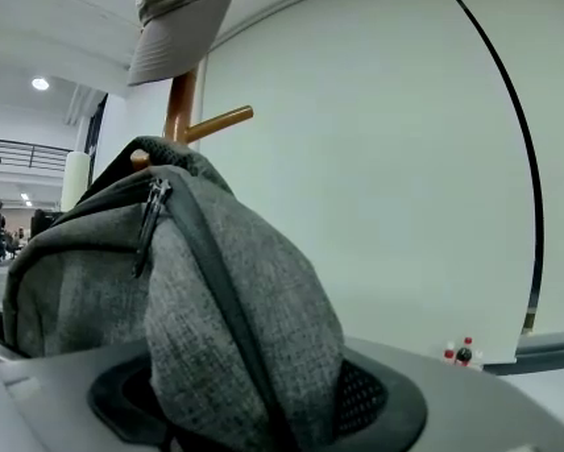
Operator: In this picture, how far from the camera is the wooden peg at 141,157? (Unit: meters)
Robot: 0.132 meters
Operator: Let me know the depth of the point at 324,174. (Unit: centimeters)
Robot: 88.8 centimeters
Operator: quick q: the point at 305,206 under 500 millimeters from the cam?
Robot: No
